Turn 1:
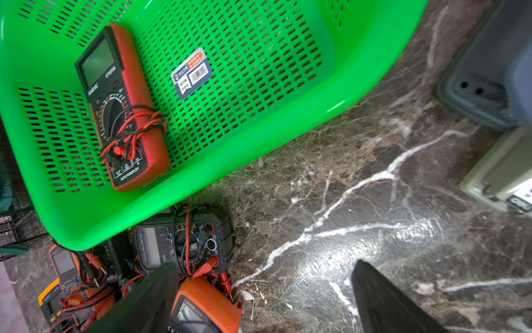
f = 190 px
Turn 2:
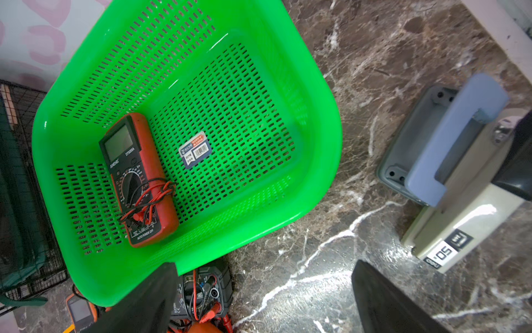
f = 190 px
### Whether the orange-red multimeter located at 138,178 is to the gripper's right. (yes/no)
No

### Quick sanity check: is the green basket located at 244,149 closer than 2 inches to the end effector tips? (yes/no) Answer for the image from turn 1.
No

